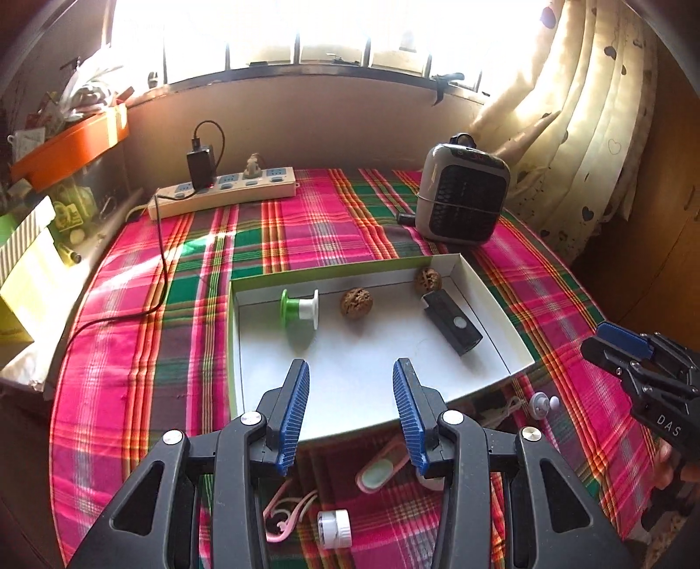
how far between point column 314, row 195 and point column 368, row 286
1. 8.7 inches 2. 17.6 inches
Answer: 1
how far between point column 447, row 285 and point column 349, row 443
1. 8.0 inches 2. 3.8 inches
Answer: 1
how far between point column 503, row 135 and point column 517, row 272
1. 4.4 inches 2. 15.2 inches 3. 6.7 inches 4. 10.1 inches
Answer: 2
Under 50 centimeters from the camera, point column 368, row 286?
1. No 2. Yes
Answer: 2
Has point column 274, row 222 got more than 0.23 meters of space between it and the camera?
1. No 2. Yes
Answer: 2
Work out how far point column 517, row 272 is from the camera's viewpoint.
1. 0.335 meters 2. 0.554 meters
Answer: 1
